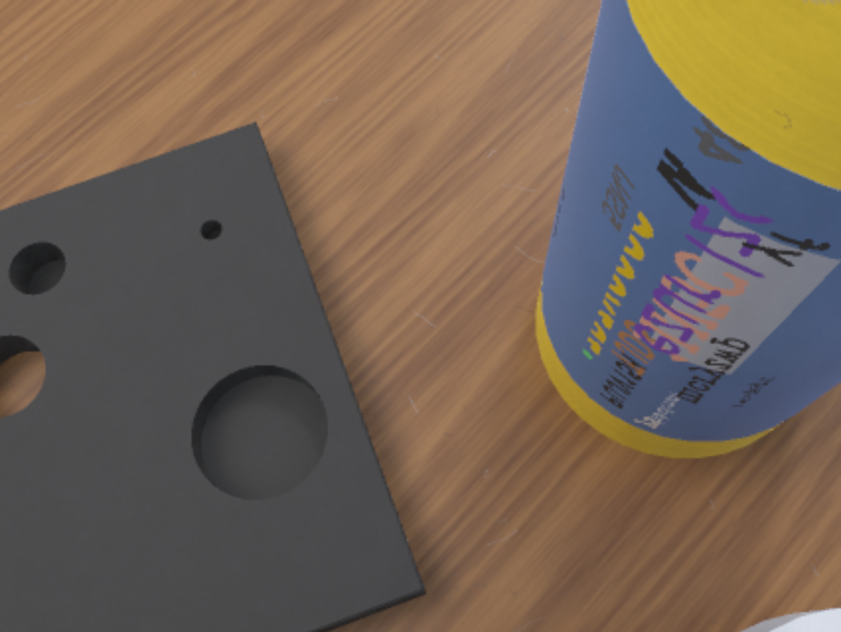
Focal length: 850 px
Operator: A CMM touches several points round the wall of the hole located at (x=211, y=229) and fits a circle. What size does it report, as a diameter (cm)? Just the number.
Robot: 0.5
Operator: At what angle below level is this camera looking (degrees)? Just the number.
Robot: 68
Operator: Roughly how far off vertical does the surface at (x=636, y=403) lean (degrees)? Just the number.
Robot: 0
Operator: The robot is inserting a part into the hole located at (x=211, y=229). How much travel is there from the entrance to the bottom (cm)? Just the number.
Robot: 0.5
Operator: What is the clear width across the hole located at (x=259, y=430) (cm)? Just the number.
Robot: 2.8
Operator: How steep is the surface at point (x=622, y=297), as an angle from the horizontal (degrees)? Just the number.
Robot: 90
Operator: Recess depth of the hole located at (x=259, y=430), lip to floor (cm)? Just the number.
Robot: 0.7
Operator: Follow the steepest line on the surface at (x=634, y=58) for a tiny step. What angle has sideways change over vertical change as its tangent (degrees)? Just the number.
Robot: 0
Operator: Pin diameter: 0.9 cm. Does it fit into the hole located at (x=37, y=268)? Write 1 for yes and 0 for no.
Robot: 1
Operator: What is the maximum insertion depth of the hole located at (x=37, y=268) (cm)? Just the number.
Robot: 0.9
